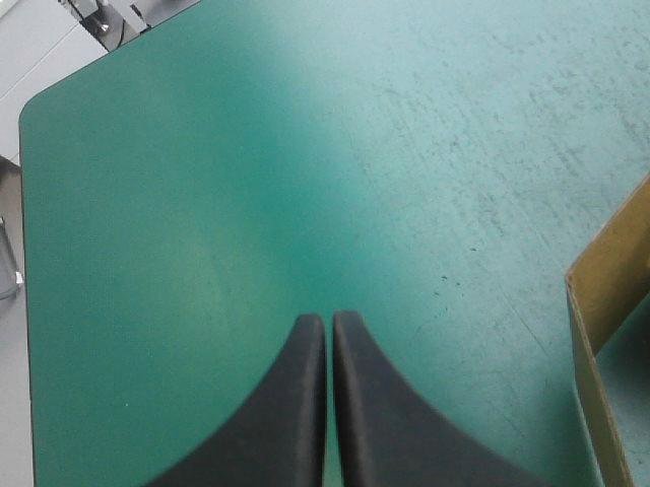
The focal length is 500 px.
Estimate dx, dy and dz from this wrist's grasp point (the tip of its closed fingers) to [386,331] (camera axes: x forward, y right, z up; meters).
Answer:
(0.241, 0.045, -0.050)

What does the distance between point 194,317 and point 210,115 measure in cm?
20.5

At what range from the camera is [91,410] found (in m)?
0.406

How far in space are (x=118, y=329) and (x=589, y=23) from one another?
0.467 m

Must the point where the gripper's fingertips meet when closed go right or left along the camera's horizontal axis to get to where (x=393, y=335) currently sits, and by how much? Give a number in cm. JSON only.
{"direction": "right", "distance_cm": 5.0}

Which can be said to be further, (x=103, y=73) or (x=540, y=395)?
(x=103, y=73)

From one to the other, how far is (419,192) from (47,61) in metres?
1.164

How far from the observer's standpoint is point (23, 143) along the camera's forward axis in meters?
0.571

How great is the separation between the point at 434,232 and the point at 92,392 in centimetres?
30.3

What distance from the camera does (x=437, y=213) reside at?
0.386 meters

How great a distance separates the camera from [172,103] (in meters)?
0.525

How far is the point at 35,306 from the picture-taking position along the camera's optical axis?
468 millimetres

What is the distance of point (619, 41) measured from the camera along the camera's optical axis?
1.314ft

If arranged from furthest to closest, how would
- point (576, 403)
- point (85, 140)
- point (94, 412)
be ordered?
point (85, 140) → point (94, 412) → point (576, 403)

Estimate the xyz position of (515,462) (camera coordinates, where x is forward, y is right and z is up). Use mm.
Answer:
(306, 117, -147)

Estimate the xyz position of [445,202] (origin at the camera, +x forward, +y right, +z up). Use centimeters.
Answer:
(38.7, 9.6, 1.2)

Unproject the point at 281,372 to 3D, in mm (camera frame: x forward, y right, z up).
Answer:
(89, -7, -27)

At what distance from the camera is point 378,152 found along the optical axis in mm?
424

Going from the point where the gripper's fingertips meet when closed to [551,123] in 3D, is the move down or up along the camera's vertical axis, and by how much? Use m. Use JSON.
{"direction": "up", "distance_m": 0.105}

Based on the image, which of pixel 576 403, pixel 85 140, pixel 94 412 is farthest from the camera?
pixel 85 140

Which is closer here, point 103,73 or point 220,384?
point 220,384

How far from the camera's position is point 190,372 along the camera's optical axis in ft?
1.292

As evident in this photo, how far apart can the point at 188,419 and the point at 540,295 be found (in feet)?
0.881

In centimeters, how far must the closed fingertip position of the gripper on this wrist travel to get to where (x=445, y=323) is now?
25.0

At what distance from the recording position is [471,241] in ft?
1.210

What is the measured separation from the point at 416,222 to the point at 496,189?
6.4cm
